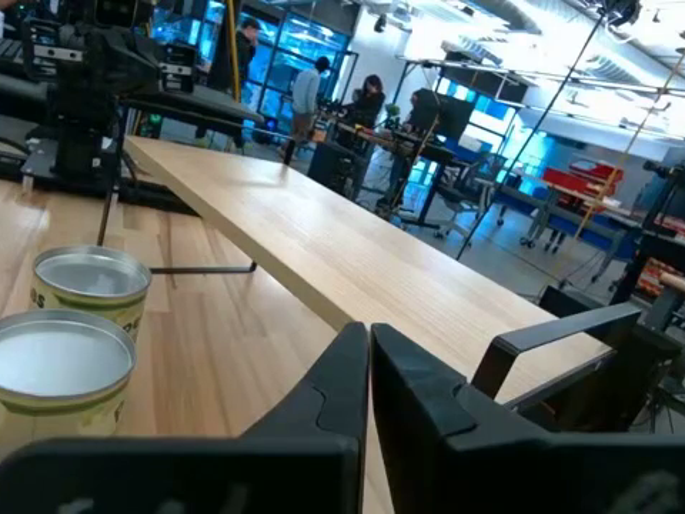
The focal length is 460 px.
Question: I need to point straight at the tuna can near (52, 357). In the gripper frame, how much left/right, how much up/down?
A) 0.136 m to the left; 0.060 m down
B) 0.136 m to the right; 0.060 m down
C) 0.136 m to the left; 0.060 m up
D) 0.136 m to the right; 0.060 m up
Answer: A

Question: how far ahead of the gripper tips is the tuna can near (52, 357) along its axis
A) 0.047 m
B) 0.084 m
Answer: B

